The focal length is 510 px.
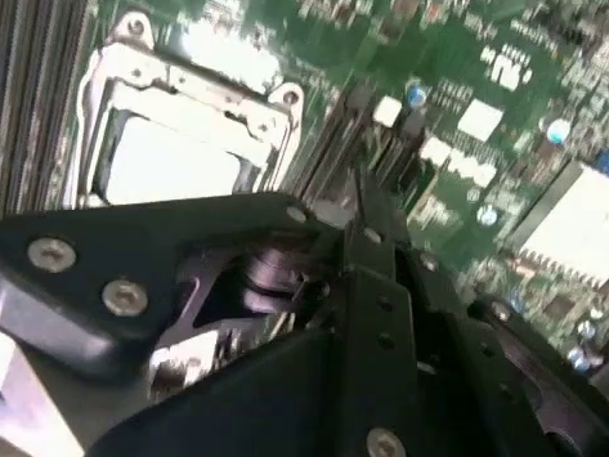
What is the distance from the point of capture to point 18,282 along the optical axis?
6.7cm

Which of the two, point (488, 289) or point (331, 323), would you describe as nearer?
point (331, 323)

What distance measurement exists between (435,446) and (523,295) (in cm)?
17.5

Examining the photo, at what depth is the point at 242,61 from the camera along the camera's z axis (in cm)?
17.6

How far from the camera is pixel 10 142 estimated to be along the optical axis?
0.195 meters

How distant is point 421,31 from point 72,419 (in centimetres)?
15.4

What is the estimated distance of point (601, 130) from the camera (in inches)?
7.30

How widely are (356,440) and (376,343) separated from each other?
0.87 inches

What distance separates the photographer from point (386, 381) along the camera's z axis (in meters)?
0.074

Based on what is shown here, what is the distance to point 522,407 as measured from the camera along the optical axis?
0.264 feet

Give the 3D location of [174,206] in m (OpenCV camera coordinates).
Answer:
(-0.024, -0.004, 0.097)

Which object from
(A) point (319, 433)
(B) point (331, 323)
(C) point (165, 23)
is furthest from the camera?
(C) point (165, 23)

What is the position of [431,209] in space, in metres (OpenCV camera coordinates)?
(0.052, -0.008, 0.207)

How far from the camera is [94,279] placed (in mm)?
73

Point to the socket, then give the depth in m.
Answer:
(180,152), 0.189 m

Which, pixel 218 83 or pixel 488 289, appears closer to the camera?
pixel 218 83

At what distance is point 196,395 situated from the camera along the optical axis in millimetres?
68
